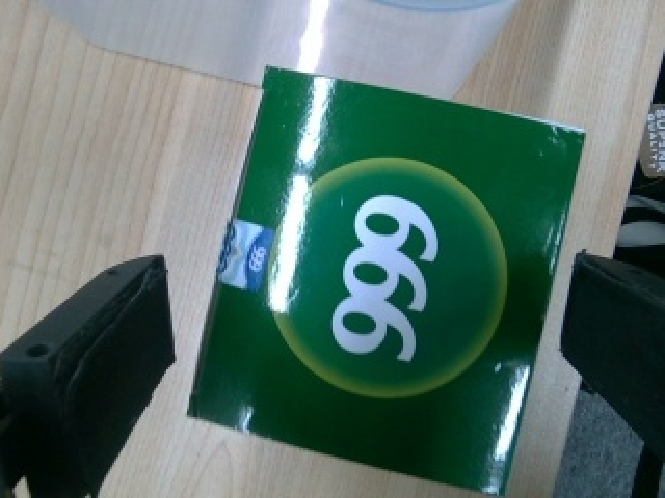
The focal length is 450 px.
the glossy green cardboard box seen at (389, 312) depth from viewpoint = 0.10 m
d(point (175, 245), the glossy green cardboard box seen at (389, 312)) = 0.11 m
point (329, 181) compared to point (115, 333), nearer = point (115, 333)
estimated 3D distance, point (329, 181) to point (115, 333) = 0.06 m
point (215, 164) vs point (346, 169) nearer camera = point (346, 169)
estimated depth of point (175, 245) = 0.19 m
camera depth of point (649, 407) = 0.07 m
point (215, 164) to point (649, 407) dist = 0.16 m
